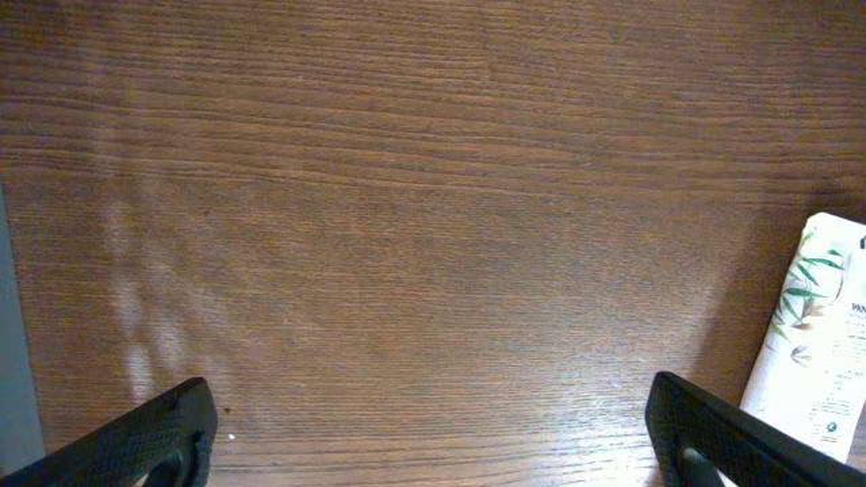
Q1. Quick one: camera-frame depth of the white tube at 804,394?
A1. 8.9 in.

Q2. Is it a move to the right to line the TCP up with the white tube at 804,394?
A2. Yes.

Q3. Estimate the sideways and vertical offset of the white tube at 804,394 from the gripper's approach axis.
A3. Right by 7.6 in, down by 3.8 in.

